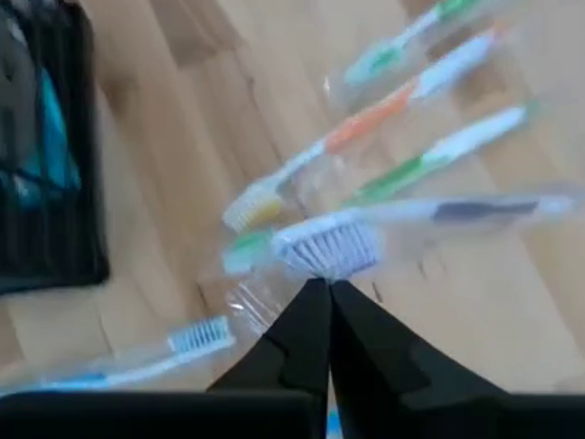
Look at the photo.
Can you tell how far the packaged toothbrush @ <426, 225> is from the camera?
242 mm.
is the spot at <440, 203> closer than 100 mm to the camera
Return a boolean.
False
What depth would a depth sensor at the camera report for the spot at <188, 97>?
254 mm.
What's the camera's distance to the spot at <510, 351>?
233 mm.
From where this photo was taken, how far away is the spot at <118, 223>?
244 mm.
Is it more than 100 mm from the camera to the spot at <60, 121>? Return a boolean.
True
